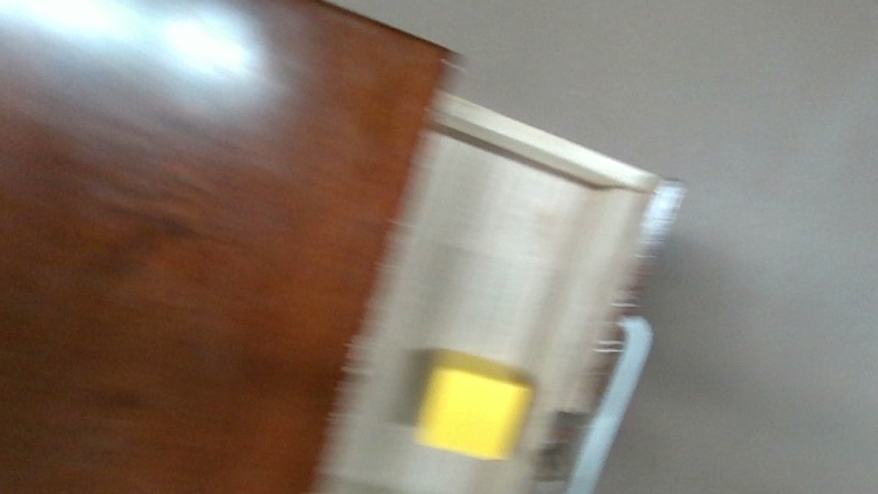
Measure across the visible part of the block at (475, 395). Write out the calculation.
Actual size ≈ 5.8 cm
Opposite edges: (461, 455), (484, 361)
Size in pixels = √((484 − 461)² + (455 − 361)²) = 97 px
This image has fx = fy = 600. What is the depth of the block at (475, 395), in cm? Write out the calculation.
Distance = focal length × actual size ÷ size in pixels = 600 × 5.8 ÷ 97 = 35.9 cm
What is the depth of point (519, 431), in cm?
38.7
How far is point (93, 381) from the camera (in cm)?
28.5
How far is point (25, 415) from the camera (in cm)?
28.5
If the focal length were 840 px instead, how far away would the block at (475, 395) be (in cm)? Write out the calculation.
Distance = focal length × actual size ÷ size in pixels = 840 × 5.8 ÷ 97 = 50.2 cm
